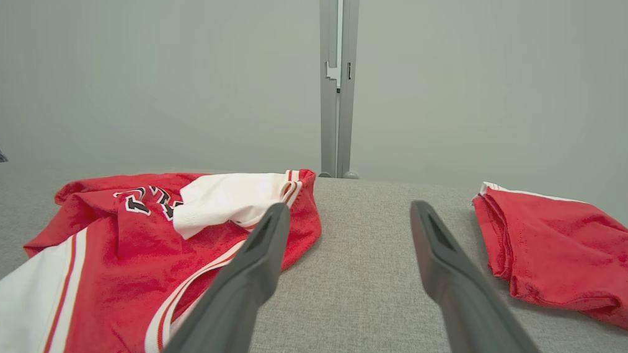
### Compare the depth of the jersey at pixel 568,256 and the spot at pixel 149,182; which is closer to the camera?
That would be the jersey at pixel 568,256.

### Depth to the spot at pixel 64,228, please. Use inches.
Roughly 11 inches.

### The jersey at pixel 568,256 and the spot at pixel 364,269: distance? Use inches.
Close to 7 inches.

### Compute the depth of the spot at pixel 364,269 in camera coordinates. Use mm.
Close to 282 millimeters.

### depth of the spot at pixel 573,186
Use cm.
I'd say 69 centimeters.

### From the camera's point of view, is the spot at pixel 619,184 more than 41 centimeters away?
Yes

